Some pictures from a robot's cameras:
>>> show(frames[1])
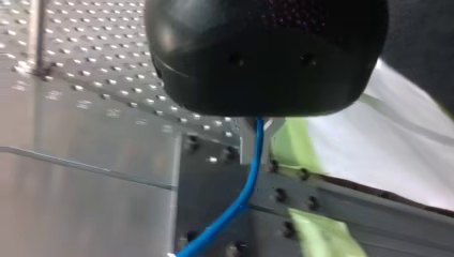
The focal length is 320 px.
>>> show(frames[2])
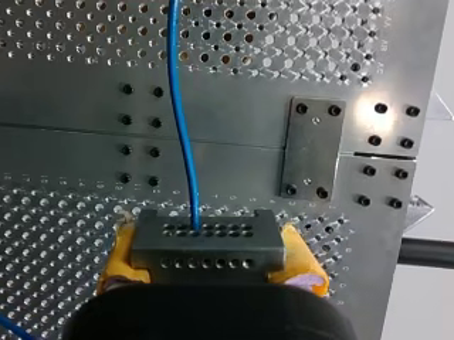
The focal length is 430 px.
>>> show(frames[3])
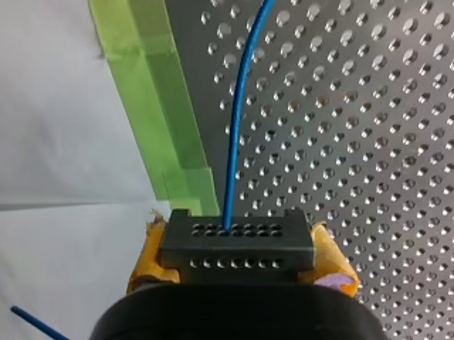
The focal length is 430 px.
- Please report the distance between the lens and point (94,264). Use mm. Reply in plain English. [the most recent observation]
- It's 413 millimeters away.
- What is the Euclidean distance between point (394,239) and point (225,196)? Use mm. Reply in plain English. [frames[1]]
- It's about 170 millimeters.
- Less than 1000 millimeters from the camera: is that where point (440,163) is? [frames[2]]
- yes
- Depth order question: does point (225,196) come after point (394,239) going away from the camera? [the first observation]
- no
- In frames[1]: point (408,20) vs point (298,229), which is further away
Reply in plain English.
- The farther one is point (408,20).
